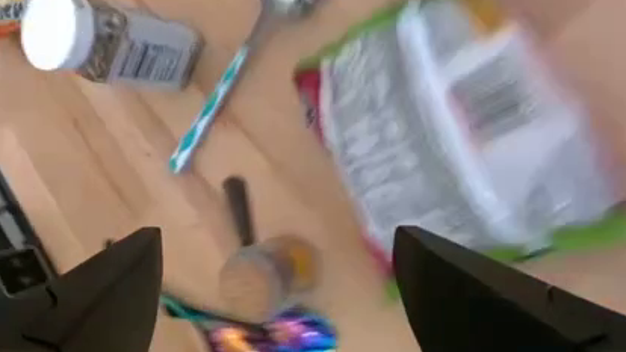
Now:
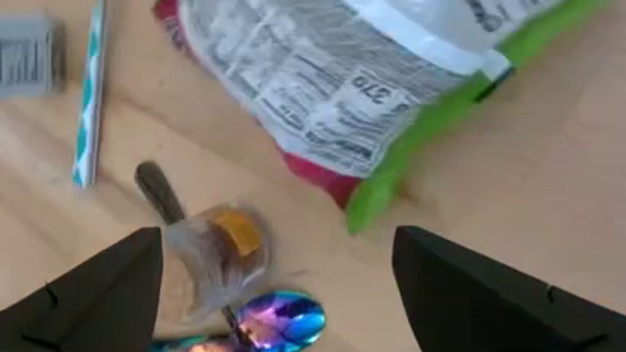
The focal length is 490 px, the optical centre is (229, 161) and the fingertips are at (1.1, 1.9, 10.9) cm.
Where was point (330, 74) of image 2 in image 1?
[426, 204]
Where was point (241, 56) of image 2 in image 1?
[365, 162]
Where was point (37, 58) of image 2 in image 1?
[178, 63]
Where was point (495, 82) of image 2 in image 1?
[533, 253]
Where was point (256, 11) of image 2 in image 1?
[388, 140]
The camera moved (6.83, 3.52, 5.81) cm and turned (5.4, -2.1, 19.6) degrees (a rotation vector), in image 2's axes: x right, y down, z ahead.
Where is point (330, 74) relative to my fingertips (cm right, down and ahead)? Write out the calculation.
In image 1: (426, 204)
Lens distortion: small
Without the rotation = (426, 204) rotated by (-5.4, 2.1, -19.6) degrees = (459, 178)
Parallax in x = 459 - 330 = 129 px
Pixels from centre = 459 - 229 = 230 px
Depth = (focal length · move right - pixels from centre · move ahead) / parallax = (490 · 6.83 - 230 · 5.81) / 129 = (3346.7 - 1336.3) / 129 = 2010.4 / 129 = 15.6 cm
Right of the camera = (x - centre x) · depth / focal length = (330 - 229) · 15.6 / 490 = 3.2 cm
Down from the camera = (y - centre y) · depth / focal length = (74 - 161) · 15.6 / 490 = -2.8 cm
Offset = (right, down, depth) - fingertips = (3.2, -2.8, 15.6) - (1.1, 1.9, 10.9) = (2.1, -4.7, 4.7) cm
Would closing now pinch that exact spot? no
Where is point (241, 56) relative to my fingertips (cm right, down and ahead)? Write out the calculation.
In image 1: (365, 162)
Lens distortion: small
Without the rotation = (365, 162) rotated by (-5.4, 2.1, -19.6) degrees = (384, 158)
Parallax in x = 384 - 241 = 143 px
Pixels from centre = 384 - 229 = 155 px
Depth = (focal length · move right - pixels from centre · move ahead) / parallax = (490 · 6.83 - 155 · 5.81) / 143 = (3346.7 - 900.55) / 143 = 2446.15 / 143 = 17.1 cm
Right of the camera = (x - centre x) · depth / focal length = (241 - 229) · 17.1 / 490 = 0.4 cm
Down from the camera = (y - centre y) · depth / focal length = (56 - 161) · 17.1 / 490 = -3.7 cm
Offset = (right, down, depth) - fingertips = (0.4, -3.7, 17.1) - (1.1, 1.9, 10.9) = (-0.7, -5.6, 6.2) cm
Would closing now pinch that exact spot? no
